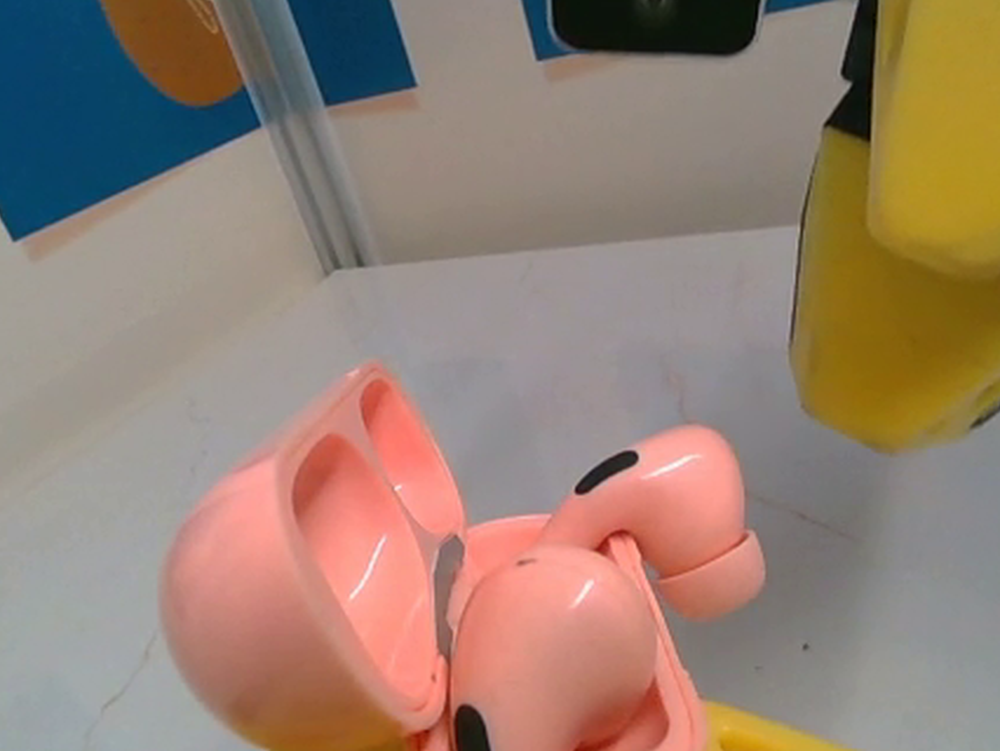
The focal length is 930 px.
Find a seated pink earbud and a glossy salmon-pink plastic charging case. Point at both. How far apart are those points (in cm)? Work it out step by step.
Seated pink earbud: pixel (555, 646), depth ≈ 6.4 cm
Glossy salmon-pink plastic charging case: pixel (299, 587), depth ≈ 5.4 cm
Difference across the image ≈ 1.6 cm
Depth difference = 6.4 - 5.4 = 1.0 cm
Distance = sqrt(difference across the image^2 + depth difference^2) = sqrt(1.6^2 + 1.0^2) = 1.9 cm
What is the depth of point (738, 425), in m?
0.412
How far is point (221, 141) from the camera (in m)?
0.739
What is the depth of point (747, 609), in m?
0.309
